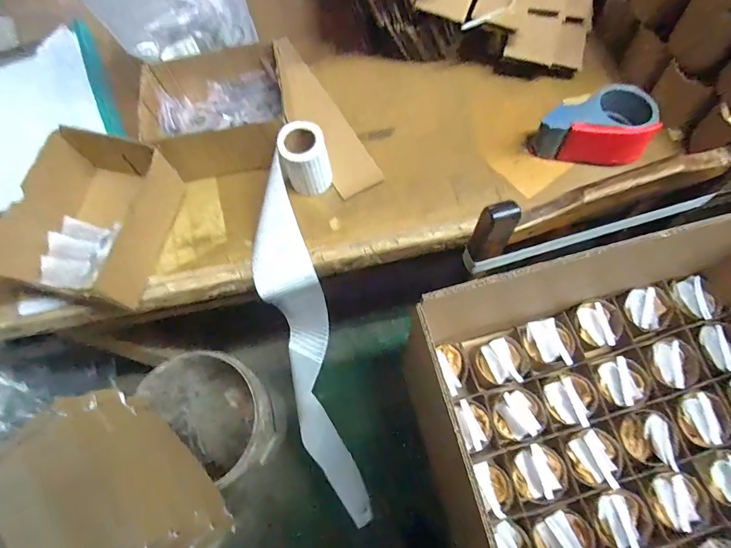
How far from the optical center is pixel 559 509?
62.6 cm

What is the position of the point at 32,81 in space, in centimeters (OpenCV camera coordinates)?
(-55.4, -32.0, 67.6)

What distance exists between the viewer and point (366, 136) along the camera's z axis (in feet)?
2.101

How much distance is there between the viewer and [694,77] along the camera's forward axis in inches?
23.05

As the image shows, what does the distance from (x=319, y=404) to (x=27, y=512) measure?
1.765ft

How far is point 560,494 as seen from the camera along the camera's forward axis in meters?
0.637

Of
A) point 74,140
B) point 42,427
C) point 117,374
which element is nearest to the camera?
point 74,140

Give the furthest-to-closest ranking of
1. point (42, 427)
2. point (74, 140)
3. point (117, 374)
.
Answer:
point (117, 374), point (42, 427), point (74, 140)

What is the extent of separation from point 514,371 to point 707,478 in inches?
13.00

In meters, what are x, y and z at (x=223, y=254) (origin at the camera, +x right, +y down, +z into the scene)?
(-0.201, -0.027, 0.571)

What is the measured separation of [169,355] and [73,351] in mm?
245

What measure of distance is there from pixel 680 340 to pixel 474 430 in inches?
16.09

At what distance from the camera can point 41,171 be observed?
52.9cm

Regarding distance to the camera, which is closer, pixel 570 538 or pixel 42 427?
pixel 570 538

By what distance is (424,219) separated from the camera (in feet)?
1.910

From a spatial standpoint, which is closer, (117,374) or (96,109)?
(96,109)

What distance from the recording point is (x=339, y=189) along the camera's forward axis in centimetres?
59.9

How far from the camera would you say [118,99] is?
26.04 inches

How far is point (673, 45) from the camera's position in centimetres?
59.8

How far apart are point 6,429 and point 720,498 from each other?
1.324m

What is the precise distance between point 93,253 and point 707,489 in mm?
990

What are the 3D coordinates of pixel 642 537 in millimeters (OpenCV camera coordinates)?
(423, 404, 612)

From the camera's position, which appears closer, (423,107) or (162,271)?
(162,271)
